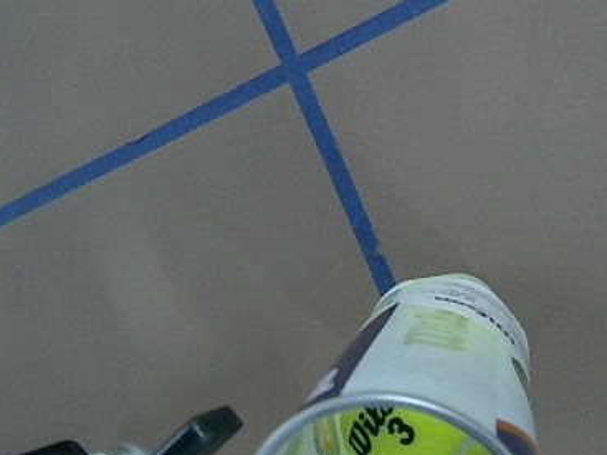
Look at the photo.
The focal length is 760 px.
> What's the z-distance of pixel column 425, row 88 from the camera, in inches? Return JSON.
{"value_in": 14.7}
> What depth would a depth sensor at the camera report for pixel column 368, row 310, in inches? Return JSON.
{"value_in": 15.5}
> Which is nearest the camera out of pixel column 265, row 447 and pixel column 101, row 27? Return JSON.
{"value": "pixel column 265, row 447"}
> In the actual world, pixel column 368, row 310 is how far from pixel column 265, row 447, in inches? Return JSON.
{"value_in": 7.8}
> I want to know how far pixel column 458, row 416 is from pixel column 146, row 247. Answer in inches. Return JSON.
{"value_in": 10.8}
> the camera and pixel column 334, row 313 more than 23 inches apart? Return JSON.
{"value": false}
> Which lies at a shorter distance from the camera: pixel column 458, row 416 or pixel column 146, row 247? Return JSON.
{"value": "pixel column 458, row 416"}
